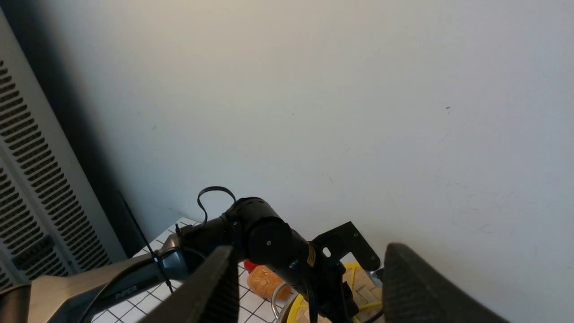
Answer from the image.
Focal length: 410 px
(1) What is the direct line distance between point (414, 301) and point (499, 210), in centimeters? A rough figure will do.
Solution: 57cm.
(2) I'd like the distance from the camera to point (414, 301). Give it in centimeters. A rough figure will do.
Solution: 9cm.
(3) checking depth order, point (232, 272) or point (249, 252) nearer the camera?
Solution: Point (232, 272).
